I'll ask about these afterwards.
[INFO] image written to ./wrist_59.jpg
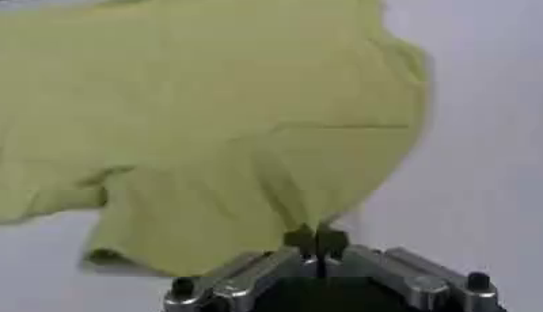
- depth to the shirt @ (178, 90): 382 mm.
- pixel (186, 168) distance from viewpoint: 291 mm.
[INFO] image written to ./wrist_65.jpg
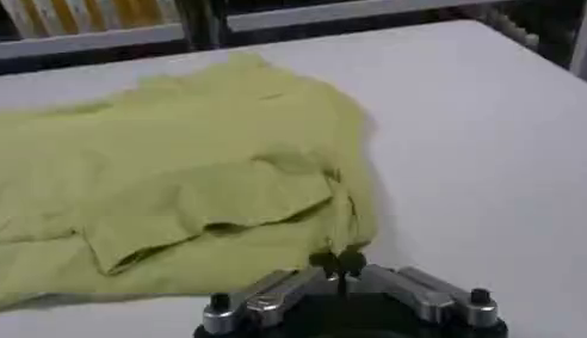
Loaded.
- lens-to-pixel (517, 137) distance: 312 mm.
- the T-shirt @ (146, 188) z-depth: 300 mm.
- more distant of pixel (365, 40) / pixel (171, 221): Pixel (365, 40).
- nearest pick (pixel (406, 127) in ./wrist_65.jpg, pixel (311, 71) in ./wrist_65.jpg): Pixel (406, 127) in ./wrist_65.jpg.
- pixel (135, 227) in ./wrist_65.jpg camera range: 269 mm.
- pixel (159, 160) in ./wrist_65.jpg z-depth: 350 mm.
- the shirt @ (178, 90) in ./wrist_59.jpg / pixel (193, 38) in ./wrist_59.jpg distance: 105 mm.
